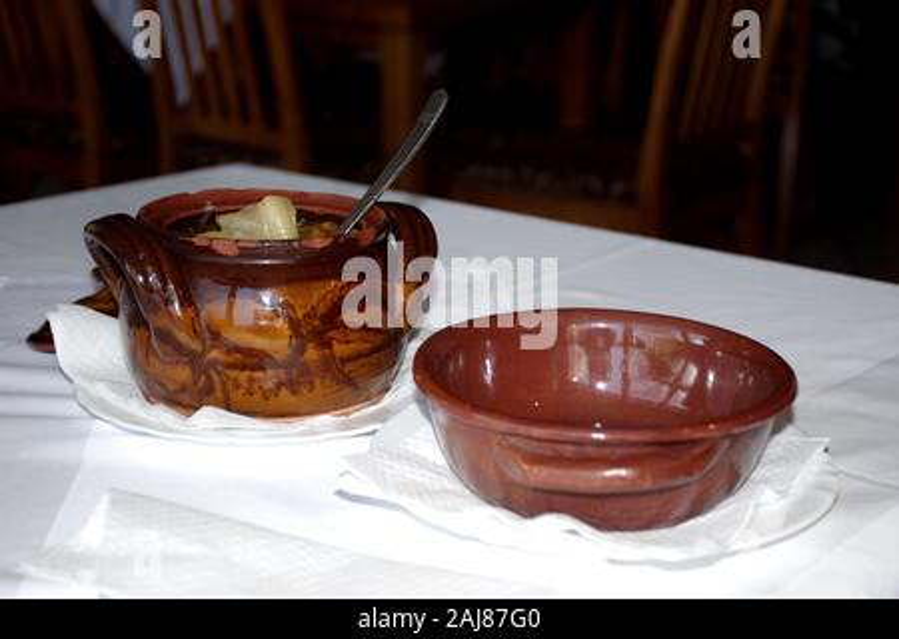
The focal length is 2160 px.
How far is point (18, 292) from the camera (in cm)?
122.6
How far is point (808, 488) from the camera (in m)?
0.909
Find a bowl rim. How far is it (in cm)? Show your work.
Position in the image: (608, 432)
Edges: (416, 384), (796, 396)
Apparent span = sqrt((796 - 416)^2 + (396 - 384)^2) = 380 px
Actual span: about 15.0 cm
Depth = focal length * actual span / apparent span = 2160 * 15.0 / 380 = 85.3 cm
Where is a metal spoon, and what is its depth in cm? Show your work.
Position in the image: (398, 158)
Edges: (342, 234), (446, 92)
Apparent span = sqrt((446 - 342)^2 + (234 - 92)^2) = 176 px
Actual span: about 8.5 cm
Depth = focal length * actual span / apparent span = 2160 * 8.5 / 176 = 104.3 cm
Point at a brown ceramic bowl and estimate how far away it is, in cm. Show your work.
Position in the image: (602, 414)
Edges: (430, 410), (774, 418)
Apparent span = sqrt((774 - 430)^2 + (418 - 410)^2) = 344 px
Actual span: about 14.4 cm
Depth = focal length * actual span / apparent span = 2160 * 14.4 / 344 = 90.4 cm
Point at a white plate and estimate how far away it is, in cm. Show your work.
Position in the image: (696, 540)
Edges: (336, 488), (824, 512)
Apparent span = sqrt((824 - 336)^2 + (512 - 488)^2) = 489 px
Actual span: about 20.2 cm
Depth = focal length * actual span / apparent span = 2160 * 20.2 / 489 = 89.2 cm
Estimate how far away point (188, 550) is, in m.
0.868
